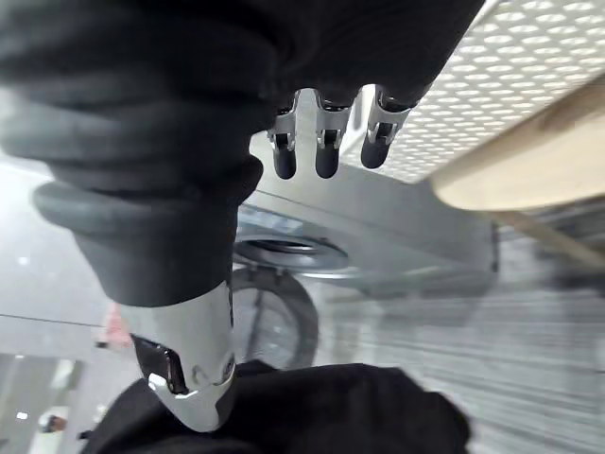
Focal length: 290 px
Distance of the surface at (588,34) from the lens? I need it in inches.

Around 8.2 in.

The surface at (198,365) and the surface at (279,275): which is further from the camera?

It's the surface at (279,275).

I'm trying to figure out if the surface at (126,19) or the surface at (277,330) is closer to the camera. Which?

The surface at (126,19), it seems.

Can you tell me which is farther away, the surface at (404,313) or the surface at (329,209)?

The surface at (404,313), it's more distant.

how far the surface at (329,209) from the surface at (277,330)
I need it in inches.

~19.9 in

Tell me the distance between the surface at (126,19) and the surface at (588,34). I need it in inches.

Around 12.8 in.

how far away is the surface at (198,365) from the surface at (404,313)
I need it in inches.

That's roughly 41.6 in.

